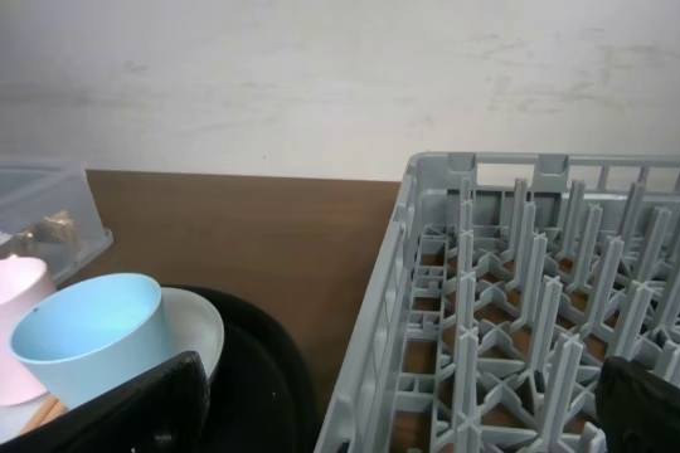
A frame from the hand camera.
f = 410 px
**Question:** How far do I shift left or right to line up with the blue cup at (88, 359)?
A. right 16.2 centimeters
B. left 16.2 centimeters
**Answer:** B.

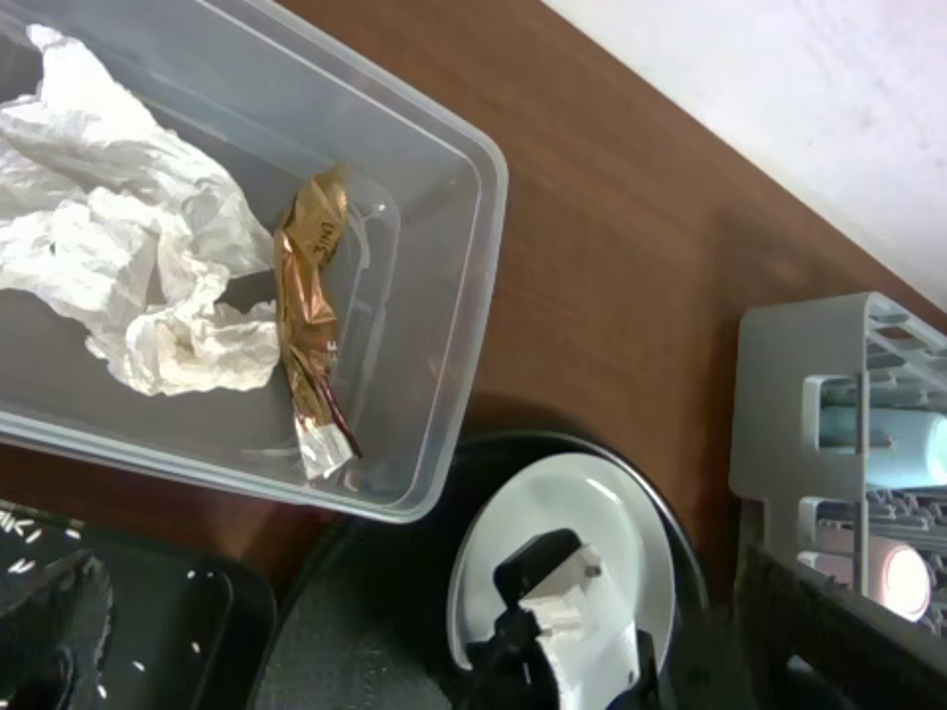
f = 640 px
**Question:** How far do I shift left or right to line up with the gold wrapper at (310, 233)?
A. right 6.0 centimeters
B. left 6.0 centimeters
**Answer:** B.

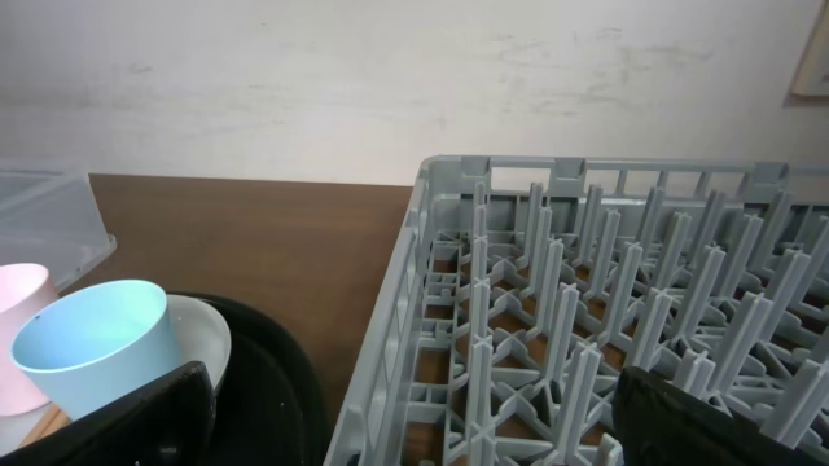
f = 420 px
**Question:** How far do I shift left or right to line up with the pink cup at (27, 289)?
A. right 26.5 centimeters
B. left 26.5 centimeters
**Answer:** B.

